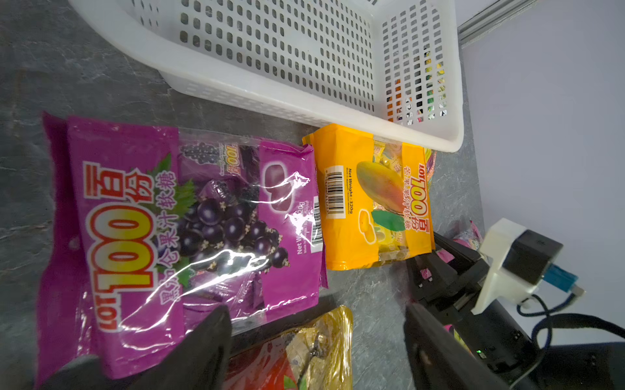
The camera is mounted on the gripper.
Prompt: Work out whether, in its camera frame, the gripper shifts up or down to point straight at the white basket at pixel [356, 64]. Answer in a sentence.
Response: Head up to aim at the white basket at pixel [356, 64].

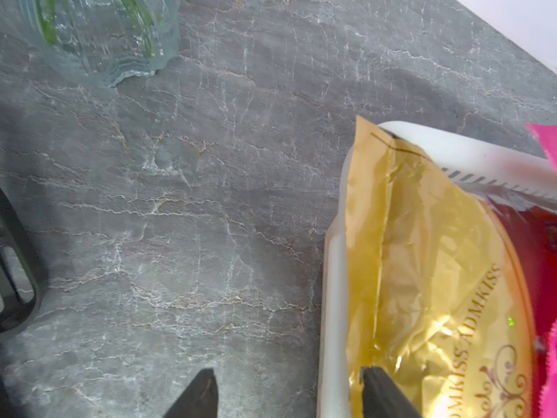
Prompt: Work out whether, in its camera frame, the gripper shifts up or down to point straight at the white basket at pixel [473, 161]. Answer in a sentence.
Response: Head up to aim at the white basket at pixel [473, 161].

